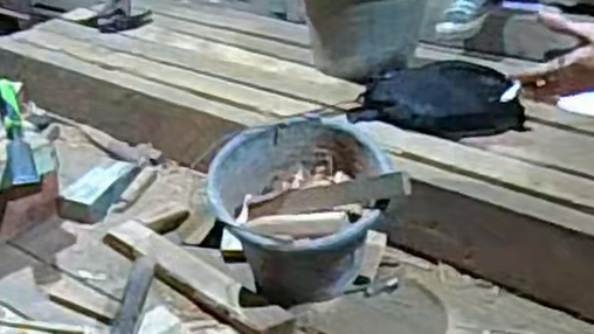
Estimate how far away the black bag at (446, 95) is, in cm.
149.9
